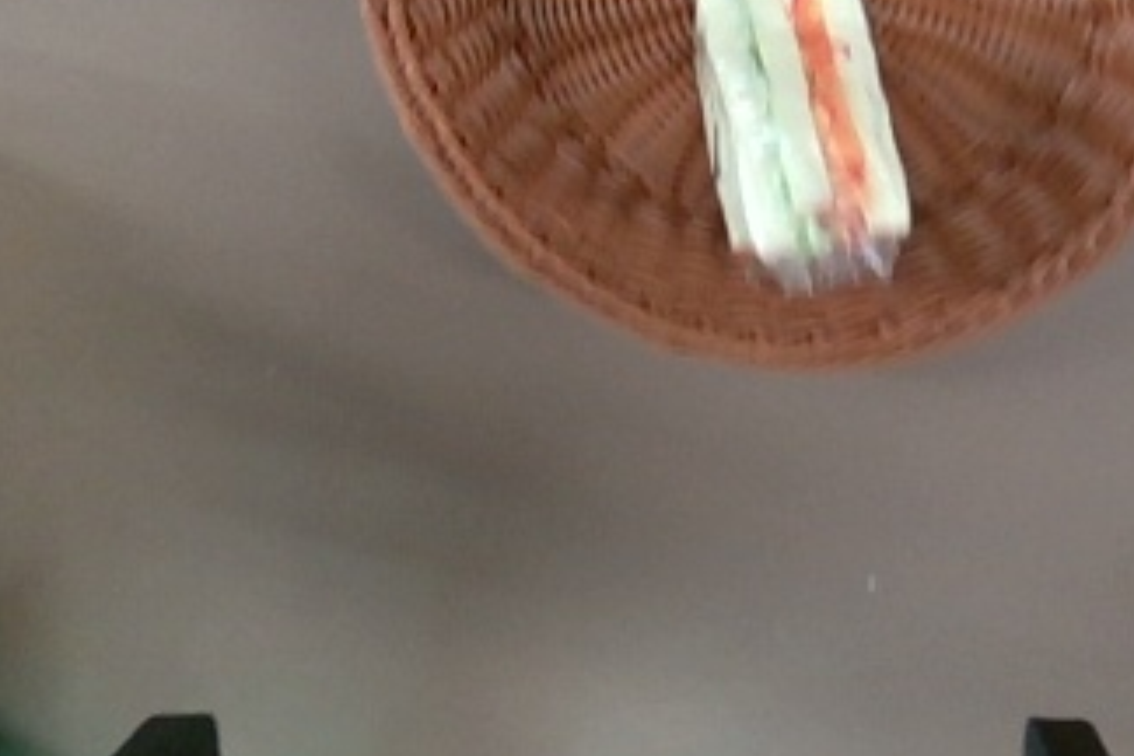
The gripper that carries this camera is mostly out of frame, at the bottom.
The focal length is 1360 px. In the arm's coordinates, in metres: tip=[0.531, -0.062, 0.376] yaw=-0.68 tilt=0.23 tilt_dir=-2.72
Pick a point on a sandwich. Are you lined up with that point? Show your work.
Sandwich: pixel (799, 71)
Where the gripper would land: (776, 166)
Offset right in the image ≈ 0.006 m
Offset up in the image ≈ 0.023 m
Image right, in the arm's axes = (cos(yaw), sin(yaw)) = (cos(-0.68), sin(-0.68)) = (0.778, -0.629)
Image up, in the arm's axes = (-sin(yaw), cos(yaw)) = (0.629, 0.778)
Move = offset right * image right + offset up * image up = 0.006 * (0.778, -0.629) + 0.023 * (0.629, 0.778) = (0.019, 0.014) m
Goal = tip + move = (0.531, -0.062) + (0.019, 0.014) = (0.550, -0.048) m
Length of the move = sqrt(0.019^2 + 0.014^2) = 0.024 m
Lined up (within 0.02 m)? 0.024 >= 0.02, so no
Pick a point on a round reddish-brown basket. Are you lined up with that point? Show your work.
Round reddish-brown basket: pixel (505, 113)
Where the gripper would land: (776, 166)
Offset right in the image ≈ -0.105 m
Offset up in the image ≈ -0.007 m, after correcting for the viewing angle (in raw pixels, the point is above the landing spot)
Image right, in the arm's axes = (cos(yaw), sin(yaw)) = (cos(-0.68), sin(-0.68)) = (0.778, -0.629)
Image up, in the arm's axes = (-sin(yaw), cos(yaw)) = (0.629, 0.778)
Move = offset right * image right + offset up * image up = -0.105 * (0.778, -0.629) + (-0.007) * (0.629, 0.778) = (-0.086, 0.061) m
Goal = tip + move = (0.531, -0.062) + (-0.086, 0.061) = (0.445, -0.001) m
Length of the move = sqrt((-0.086)^2 + 0.061^2) = 0.105 m
Lined up (within 0.02 m)? 0.105 >= 0.02, so no
